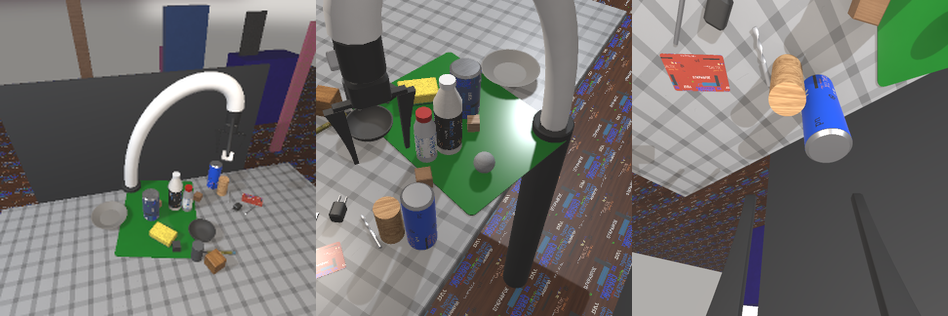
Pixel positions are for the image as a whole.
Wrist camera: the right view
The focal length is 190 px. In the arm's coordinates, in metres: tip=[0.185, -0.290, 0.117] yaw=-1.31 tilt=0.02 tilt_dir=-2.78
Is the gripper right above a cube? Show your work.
Cube: pixel (868, 11)
Where the gripper would land: (797, 99)
Error right in the picture ≈ 0.075 m
Error up in the picture ≈ 0.074 m
Picture right, in the arm's axes = (cos(yaw), sin(yaw)) = (cos(-1.31), sin(-1.31)) = (0.258, -0.966)
Picture up, in the arm's axes = (-sin(yaw), cos(yaw)) = (0.966, 0.258)
Move = error right × picture right + error up × picture up = 0.075 × (0.258, -0.966) + 0.074 × (0.966, 0.258) = (0.091, -0.053) m
Goal = tip + move = (0.185, -0.290) + (0.091, -0.053) = (0.276, -0.343) m
Length of the move = √(0.091² + (-0.053)²) = 0.105 m
Lined up (within 0.02 m)? 0.105 ≥ 0.02, so no
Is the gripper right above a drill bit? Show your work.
Drill bit: pixel (762, 57)
Where the gripper would land: (797, 99)
Error right in the picture ≈ -0.046 m
Error up in the picture ≈ 0.019 m
Picture right, in the arm's axes = (cos(yaw), sin(yaw)) = (cos(-1.31), sin(-1.31)) = (0.258, -0.966)
Picture up, in the arm's axes = (-sin(yaw), cos(yaw)) = (0.966, 0.258)
Move = error right × picture right + error up × picture up = -0.046 × (0.258, -0.966) + 0.019 × (0.966, 0.258) = (0.006, 0.049) m
Goal = tip + move = (0.185, -0.290) + (0.006, 0.049) = (0.191, -0.241) m
Length of the move = √(0.006² + 0.049²) = 0.049 m
Lined up (within 0.02 m)? 0.049 ≥ 0.02, so no
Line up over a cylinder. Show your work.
Cylinder: pixel (787, 86)
Where the gripper would land: (797, 99)
Error right in the picture ≈ -0.011 m
Error up in the picture ≈ 0.016 m
Picture right, in the arm's axes = (cos(yaw), sin(yaw)) = (cos(-1.31), sin(-1.31)) = (0.258, -0.966)
Picture up, in the arm's axes = (-sin(yaw), cos(yaw)) = (0.966, 0.258)
Move = error right × picture right + error up × picture up = -0.011 × (0.258, -0.966) + 0.016 × (0.966, 0.258) = (0.013, 0.015) m
Goal = tip + move = (0.185, -0.290) + (0.013, 0.015) = (0.198, -0.275) m
Length of the move = √(0.013² + 0.015²) = 0.01985 m
Lined up to begin with (within 0.02 m)? 0.01985 < 0.02, so yes
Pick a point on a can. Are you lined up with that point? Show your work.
Can: pixel (824, 122)
Where the gripper would land: (797, 99)
Error right in the picture ≈ 0.027 m
Error up in the picture ≈ -0.006 m
Picture right, in the arm's axes = (cos(yaw), sin(yaw)) = (cos(-1.31), sin(-1.31)) = (0.258, -0.966)
Picture up, in the arm's axes = (-sin(yaw), cos(yaw)) = (0.966, 0.258)
Move = error right × picture right + error up × picture up = 0.027 × (0.258, -0.966) + (-0.006) × (0.966, 0.258) = (0.001, -0.028) m
Goal = tip + move = (0.185, -0.290) + (0.001, -0.028) = (0.186, -0.318) m
Length of the move = √(0.001² + (-0.028)²) = 0.028 m
Lined up (within 0.02 m)? 0.028 ≥ 0.02, so no
